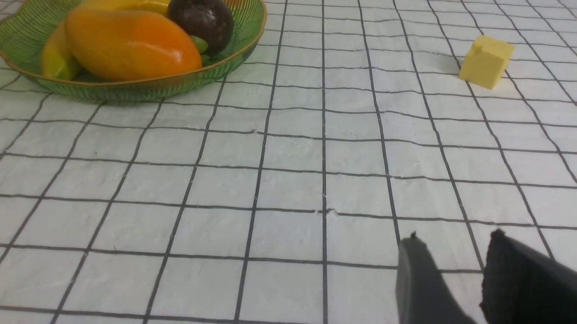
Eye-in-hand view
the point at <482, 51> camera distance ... 39.3 centimetres
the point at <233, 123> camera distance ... 34.6 centimetres
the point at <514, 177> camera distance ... 31.3 centimetres
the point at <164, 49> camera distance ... 33.9 centimetres
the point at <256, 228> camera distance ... 26.7 centimetres
